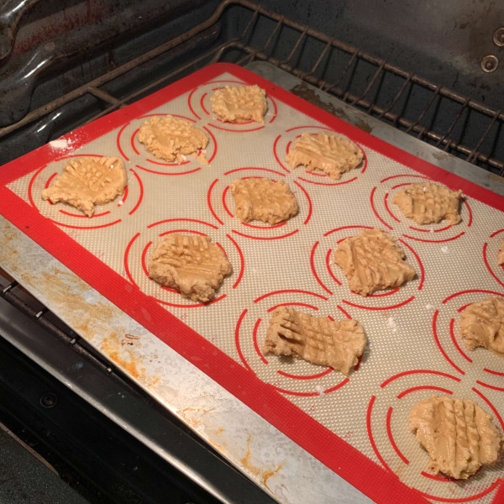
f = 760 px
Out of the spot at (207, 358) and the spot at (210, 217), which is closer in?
Between the spot at (207, 358) and the spot at (210, 217), the one more in the foreground is the spot at (207, 358).

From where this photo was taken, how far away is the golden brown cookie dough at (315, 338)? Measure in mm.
From the lens, the golden brown cookie dough at (315, 338) is about 427 millimeters away.

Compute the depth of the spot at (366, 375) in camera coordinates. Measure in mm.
Measured from the camera, the spot at (366, 375) is 423 millimeters away.

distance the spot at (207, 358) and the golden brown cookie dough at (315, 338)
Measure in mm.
The distance separating the spot at (207, 358) and the golden brown cookie dough at (315, 338) is roughly 61 millimeters.

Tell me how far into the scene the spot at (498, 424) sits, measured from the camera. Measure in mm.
Looking through the camera, the spot at (498, 424) is about 411 millimeters away.

